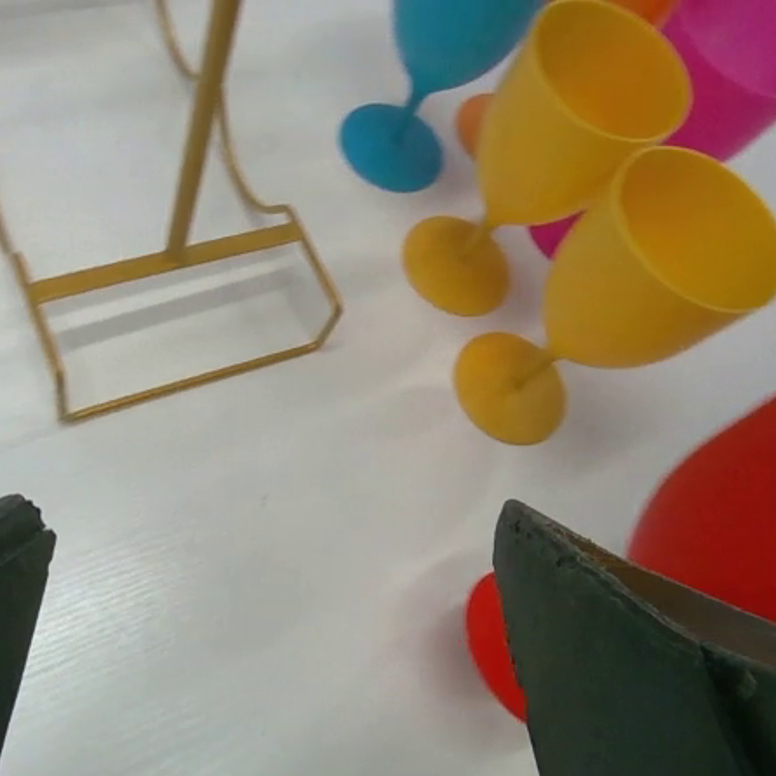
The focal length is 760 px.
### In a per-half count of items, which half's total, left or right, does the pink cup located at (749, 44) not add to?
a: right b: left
b

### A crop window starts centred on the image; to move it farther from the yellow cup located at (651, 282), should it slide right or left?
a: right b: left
b

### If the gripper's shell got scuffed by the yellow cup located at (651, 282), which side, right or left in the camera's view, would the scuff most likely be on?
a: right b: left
a

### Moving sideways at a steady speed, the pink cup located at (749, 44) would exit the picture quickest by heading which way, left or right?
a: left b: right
b

